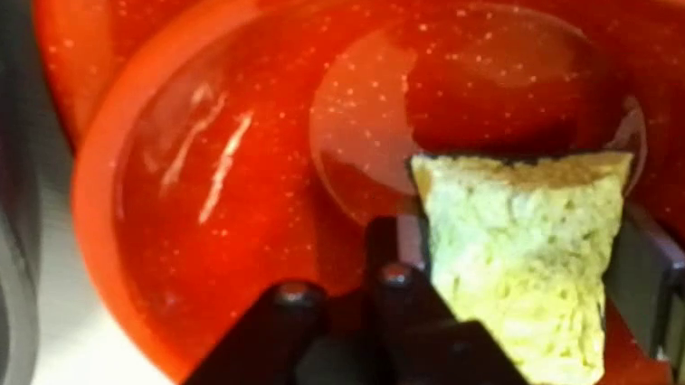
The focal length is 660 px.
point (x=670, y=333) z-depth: 5 inches.
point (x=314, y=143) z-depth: 7 inches.
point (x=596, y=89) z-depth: 6 inches.
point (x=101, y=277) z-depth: 6 inches.
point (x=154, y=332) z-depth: 6 inches.
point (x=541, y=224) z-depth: 6 inches.
